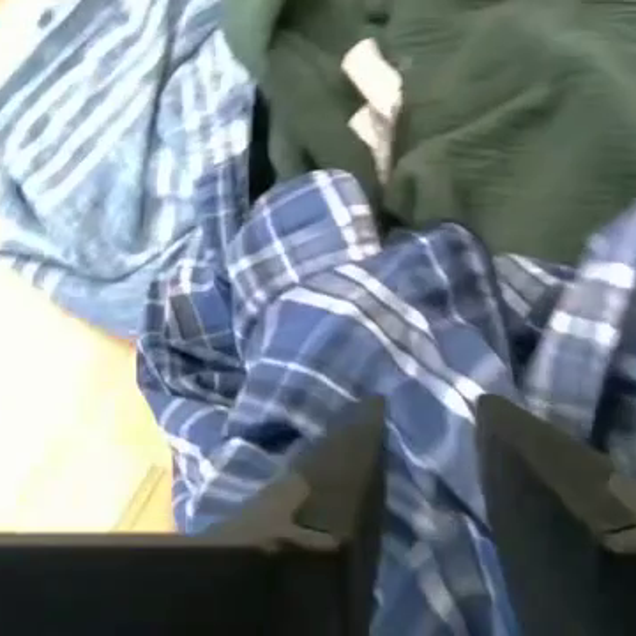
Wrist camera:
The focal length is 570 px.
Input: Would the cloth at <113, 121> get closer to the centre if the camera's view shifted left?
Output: yes
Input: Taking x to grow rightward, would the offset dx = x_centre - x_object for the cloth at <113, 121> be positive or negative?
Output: positive
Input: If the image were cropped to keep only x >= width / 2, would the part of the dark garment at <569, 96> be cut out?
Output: no
